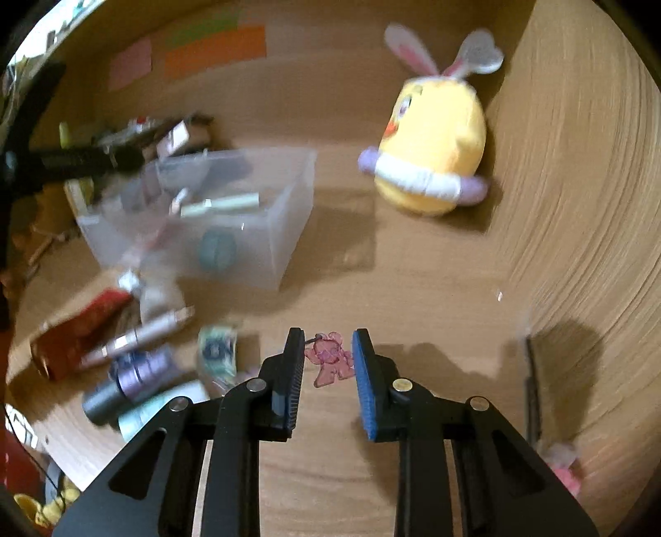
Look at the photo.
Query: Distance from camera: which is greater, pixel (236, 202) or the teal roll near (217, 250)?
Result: pixel (236, 202)
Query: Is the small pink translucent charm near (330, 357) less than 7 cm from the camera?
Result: no
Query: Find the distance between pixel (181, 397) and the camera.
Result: 6.9 cm
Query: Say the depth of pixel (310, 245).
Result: 26.0 cm
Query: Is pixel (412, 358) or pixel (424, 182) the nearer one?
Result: pixel (412, 358)
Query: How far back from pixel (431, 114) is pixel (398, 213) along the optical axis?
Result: 9.9 cm
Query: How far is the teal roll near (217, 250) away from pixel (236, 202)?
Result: 14.2 cm
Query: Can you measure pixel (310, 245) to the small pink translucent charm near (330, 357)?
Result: 15.3 cm
